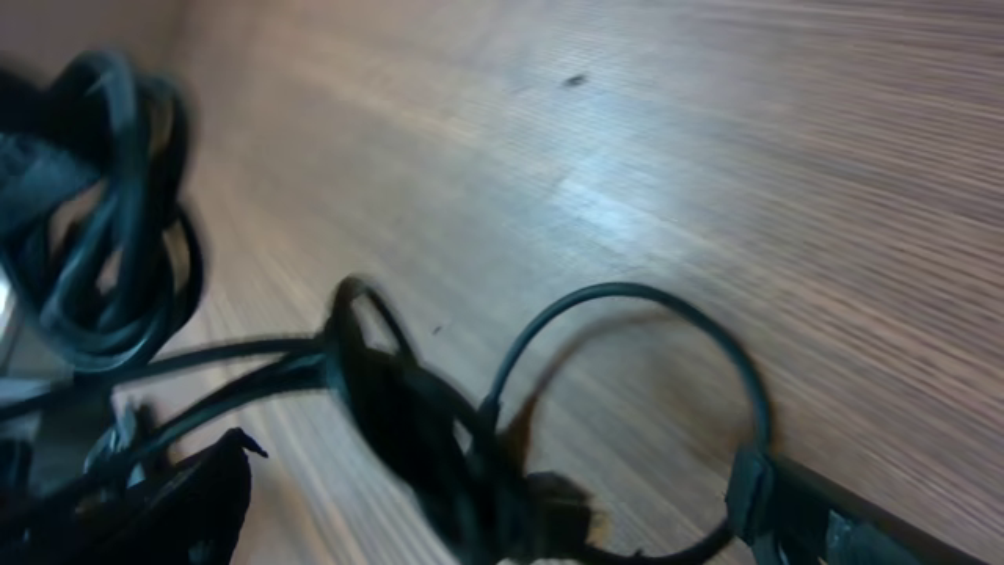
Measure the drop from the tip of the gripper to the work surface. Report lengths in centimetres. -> 12.4 cm.
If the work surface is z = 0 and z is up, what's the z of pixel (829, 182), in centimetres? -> 0.0 cm.
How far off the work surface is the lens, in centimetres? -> 20.4 cm.
